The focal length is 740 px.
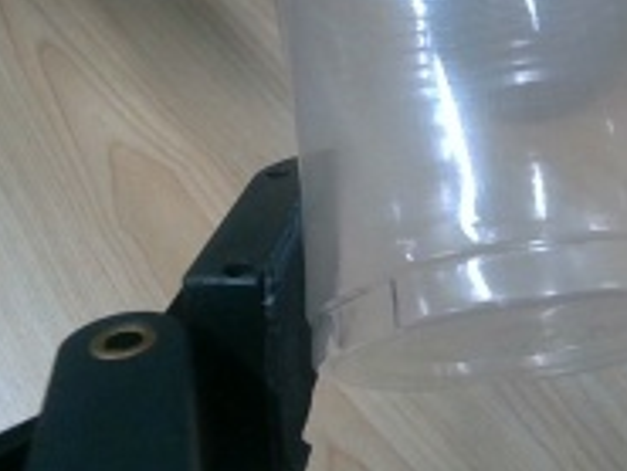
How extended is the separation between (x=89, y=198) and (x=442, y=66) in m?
0.20

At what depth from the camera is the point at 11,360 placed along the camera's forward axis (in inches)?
8.89

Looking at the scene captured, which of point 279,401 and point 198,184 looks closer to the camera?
point 279,401

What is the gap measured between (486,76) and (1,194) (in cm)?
21.9

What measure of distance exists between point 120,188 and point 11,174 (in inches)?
1.43

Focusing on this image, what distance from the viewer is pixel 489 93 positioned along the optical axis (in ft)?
0.22

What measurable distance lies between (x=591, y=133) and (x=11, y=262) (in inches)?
8.32

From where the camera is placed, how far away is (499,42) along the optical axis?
0.221 feet

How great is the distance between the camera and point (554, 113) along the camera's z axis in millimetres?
66

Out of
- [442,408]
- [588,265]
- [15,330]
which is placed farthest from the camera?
[15,330]

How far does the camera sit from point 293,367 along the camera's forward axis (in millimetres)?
78

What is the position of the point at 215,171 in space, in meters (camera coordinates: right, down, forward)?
(-0.031, -0.022, 0.251)

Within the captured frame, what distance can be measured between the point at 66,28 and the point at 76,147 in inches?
2.28

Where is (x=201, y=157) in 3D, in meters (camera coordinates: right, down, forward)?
(-0.036, -0.027, 0.255)

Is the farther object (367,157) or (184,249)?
(184,249)

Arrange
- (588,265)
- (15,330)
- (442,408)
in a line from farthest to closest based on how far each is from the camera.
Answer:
1. (15,330)
2. (442,408)
3. (588,265)

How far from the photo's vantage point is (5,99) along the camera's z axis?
27.5 centimetres

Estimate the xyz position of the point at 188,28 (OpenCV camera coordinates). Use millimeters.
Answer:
(-46, -79, 286)

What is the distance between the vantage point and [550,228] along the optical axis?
6.4 centimetres

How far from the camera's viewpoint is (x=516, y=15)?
6.7 cm

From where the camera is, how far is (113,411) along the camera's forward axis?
62 millimetres

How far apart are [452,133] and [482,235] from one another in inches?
0.40

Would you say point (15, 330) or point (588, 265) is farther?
point (15, 330)
